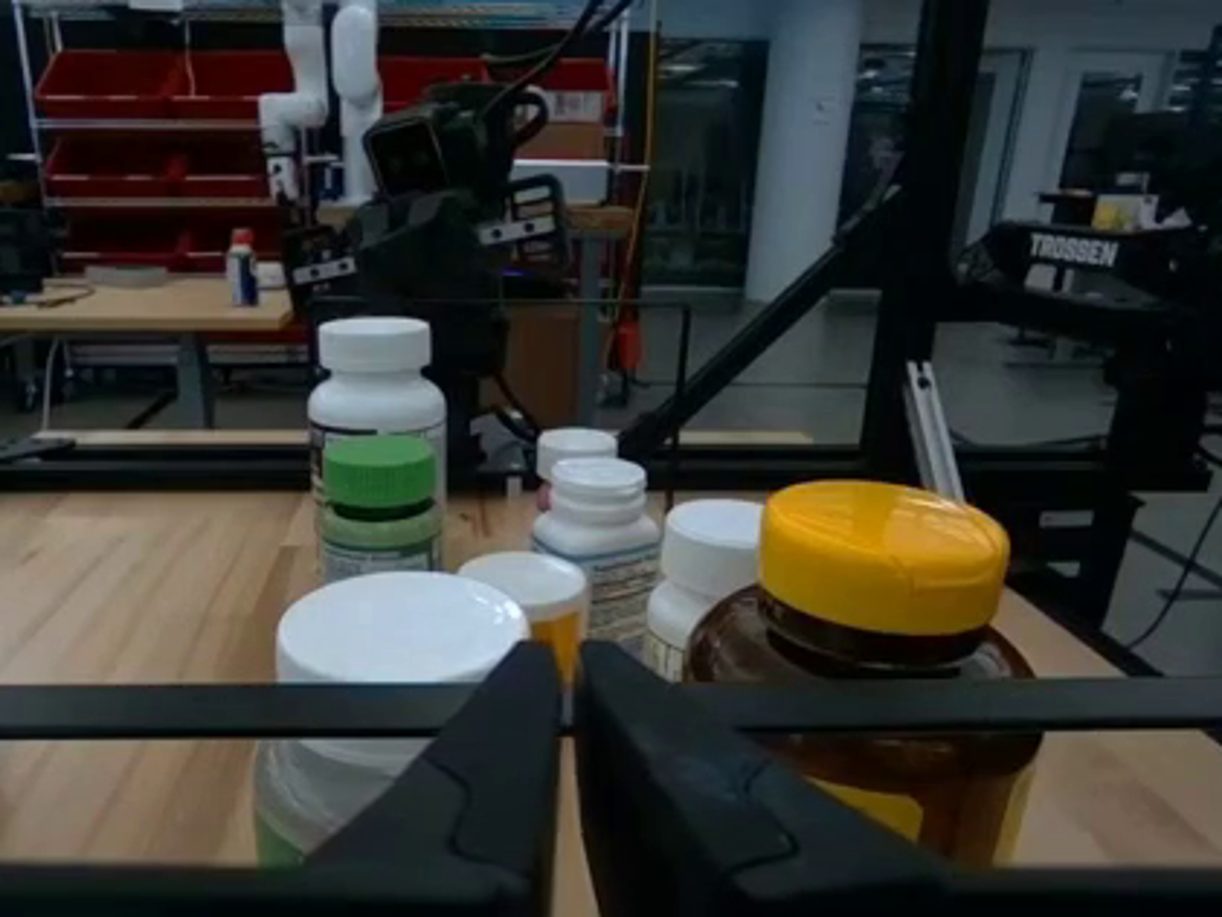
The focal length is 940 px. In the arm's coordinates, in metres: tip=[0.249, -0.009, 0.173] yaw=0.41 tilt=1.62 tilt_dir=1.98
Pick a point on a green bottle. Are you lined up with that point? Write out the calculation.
Green bottle: at (381, 520)
Going straight down, the gripper lands: below the image
Offset right in the image ≈ -0.052 m
Offset up in the image ≈ 0.241 m
Image right, in the arm's axes = (cos(yaw), sin(yaw)) = (cos(0.41), sin(0.41)) = (0.917, 0.399)
Image up, in the arm's axes = (-sin(yaw), cos(yaw)) = (-0.399, 0.917)
Move = offset right * image right + offset up * image up = -0.052 * (0.917, 0.399) + 0.241 * (-0.399, 0.917) = (-0.144, 0.200) m
Target = tip + move = (0.249, -0.009) + (-0.144, 0.200) = (0.105, 0.191) m
Distance to move = sqrt((-0.144)^2 + 0.200^2) = 0.246 m
Lined up (within 0.02 m)? 0.246 >= 0.02, so no
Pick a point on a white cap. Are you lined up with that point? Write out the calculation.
White cap: at (375, 343)
Going straight down, the gripper lands: below the image
Offset right in the image ≈ -0.064 m
Offset up in the image ≈ 0.328 m
Image right, in the arm's axes = (cos(yaw), sin(yaw)) = (cos(0.41), sin(0.41)) = (0.917, 0.399)
Image up, in the arm's axes = (-sin(yaw), cos(yaw)) = (-0.399, 0.917)
Move = offset right * image right + offset up * image up = -0.064 * (0.917, 0.399) + 0.328 * (-0.399, 0.917) = (-0.190, 0.275) m
Target = tip + move = (0.249, -0.009) + (-0.190, 0.275) = (0.059, 0.266) m
Distance to move = sqrt((-0.190)^2 + 0.275^2) = 0.334 m
Lined up (within 0.02 m)? 0.334 >= 0.02, so no
